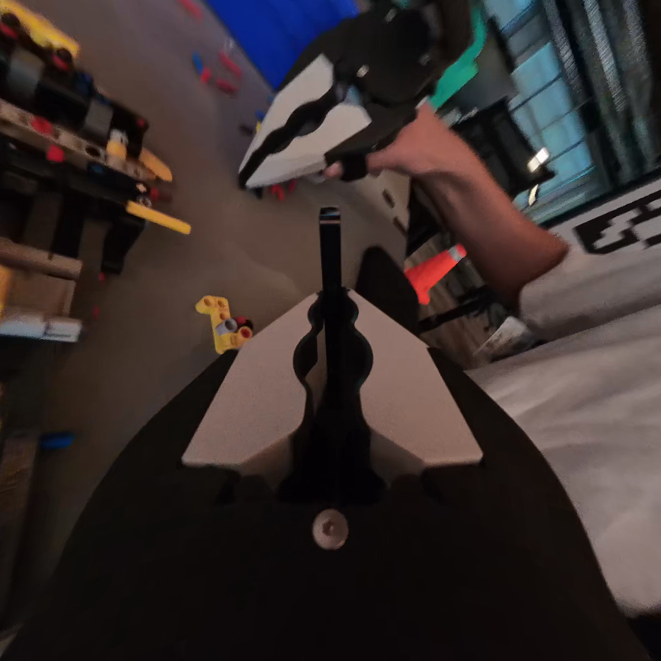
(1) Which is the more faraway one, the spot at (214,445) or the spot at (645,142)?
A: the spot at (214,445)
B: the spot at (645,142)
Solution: B
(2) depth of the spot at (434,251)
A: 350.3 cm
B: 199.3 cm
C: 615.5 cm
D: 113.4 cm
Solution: A
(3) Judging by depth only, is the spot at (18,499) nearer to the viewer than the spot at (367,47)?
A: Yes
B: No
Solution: A
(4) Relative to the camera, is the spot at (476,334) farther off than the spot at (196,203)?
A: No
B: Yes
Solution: B
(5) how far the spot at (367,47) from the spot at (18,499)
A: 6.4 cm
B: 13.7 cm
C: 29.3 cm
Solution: C
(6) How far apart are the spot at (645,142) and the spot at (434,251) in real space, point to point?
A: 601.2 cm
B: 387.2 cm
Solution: B
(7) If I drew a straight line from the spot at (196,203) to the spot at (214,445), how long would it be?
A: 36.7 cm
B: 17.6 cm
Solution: B
